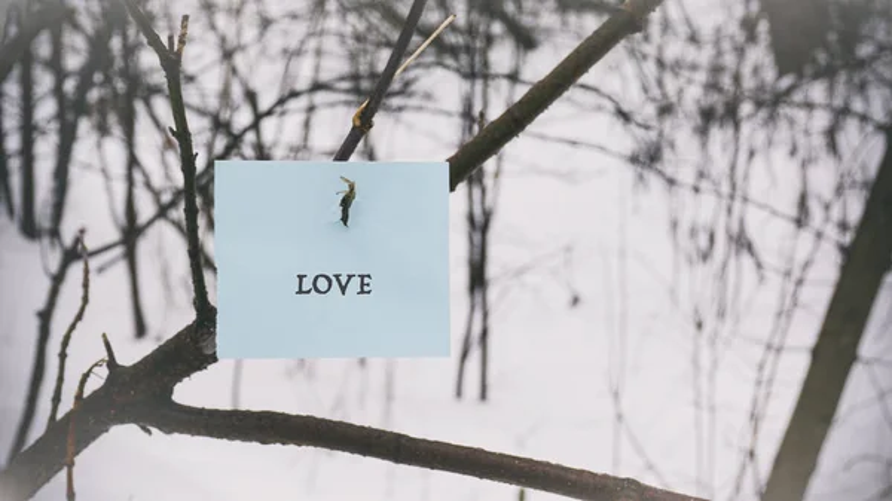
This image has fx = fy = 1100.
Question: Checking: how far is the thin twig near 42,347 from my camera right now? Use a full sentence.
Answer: The thin twig near 42,347 appears at a camera distance of 0.536 meters.

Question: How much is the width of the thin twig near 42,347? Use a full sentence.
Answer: The true width of the thin twig near 42,347 is 0.005 meters.

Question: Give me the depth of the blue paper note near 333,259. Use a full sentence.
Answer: The estimated depth of the blue paper note near 333,259 from the camera is 0.504 meters.

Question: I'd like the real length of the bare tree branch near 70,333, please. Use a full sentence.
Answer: The estimate for the length of the bare tree branch near 70,333 is 0.091 meters.

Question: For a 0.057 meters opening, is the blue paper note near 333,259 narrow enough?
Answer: No.

